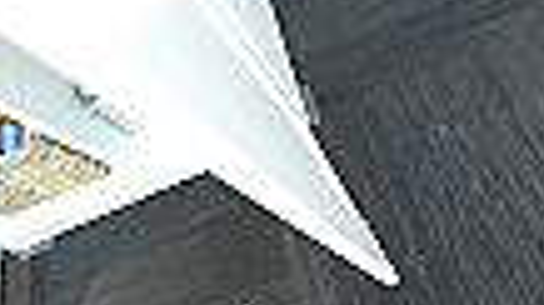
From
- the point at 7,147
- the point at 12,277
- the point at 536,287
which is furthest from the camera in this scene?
the point at 12,277

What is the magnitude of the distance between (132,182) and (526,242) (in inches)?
32.96

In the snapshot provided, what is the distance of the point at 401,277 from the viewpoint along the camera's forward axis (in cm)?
78.7

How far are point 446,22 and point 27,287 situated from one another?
119.2 centimetres

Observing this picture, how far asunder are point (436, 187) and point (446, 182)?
0.022 m

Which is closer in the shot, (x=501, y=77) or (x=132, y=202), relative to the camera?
(x=501, y=77)

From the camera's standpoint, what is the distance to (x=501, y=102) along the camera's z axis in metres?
0.843

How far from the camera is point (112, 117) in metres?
1.033

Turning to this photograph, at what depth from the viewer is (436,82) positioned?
0.916 meters

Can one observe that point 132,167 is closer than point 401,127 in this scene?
No

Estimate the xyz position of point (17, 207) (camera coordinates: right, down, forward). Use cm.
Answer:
(-59.9, 12.8, 110.8)

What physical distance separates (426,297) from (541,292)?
7.53 inches

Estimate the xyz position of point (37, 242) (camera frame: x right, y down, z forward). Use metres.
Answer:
(-0.592, 0.226, 1.191)

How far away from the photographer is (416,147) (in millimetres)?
885

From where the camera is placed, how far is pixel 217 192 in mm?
1031

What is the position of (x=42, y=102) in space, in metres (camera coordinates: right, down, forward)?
(-0.452, -0.101, 0.909)

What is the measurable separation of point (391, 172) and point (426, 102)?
17.4 centimetres

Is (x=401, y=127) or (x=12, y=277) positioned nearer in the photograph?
(x=401, y=127)

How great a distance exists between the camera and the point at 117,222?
3.659ft

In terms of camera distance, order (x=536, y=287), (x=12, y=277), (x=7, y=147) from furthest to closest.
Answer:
(x=12, y=277) > (x=7, y=147) > (x=536, y=287)

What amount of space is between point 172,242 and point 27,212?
1.313 feet

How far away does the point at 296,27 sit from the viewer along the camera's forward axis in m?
1.122

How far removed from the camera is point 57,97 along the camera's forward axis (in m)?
0.948
